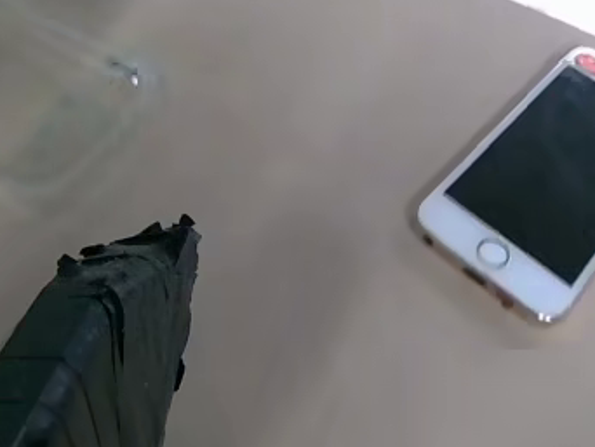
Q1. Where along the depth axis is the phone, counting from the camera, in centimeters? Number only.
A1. 21.8

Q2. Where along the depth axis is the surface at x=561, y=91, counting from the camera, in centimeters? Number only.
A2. 23.9

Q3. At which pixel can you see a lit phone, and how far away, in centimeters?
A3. Not in the image

